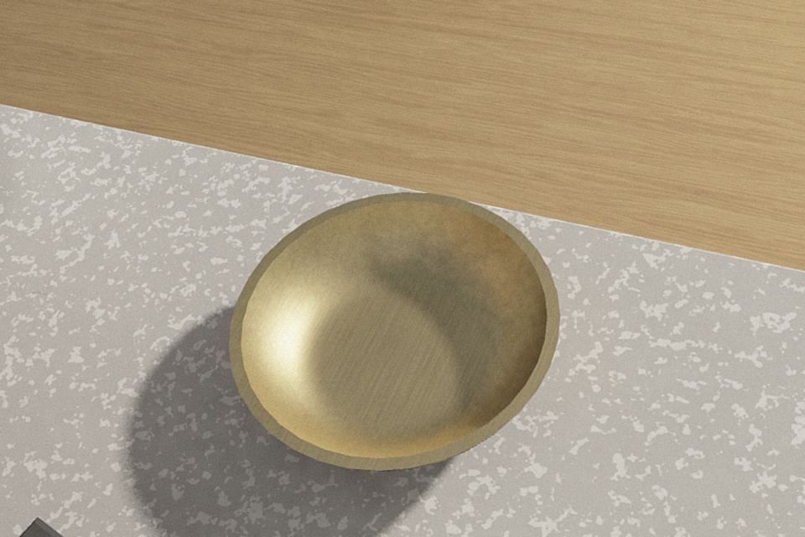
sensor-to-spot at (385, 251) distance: 12 inches
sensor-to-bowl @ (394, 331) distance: 11 inches
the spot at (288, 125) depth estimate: 59 inches
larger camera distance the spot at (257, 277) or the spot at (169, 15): the spot at (169, 15)
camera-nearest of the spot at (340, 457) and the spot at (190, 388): the spot at (340, 457)
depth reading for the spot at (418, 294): 12 inches
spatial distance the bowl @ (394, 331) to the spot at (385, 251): 1 inch
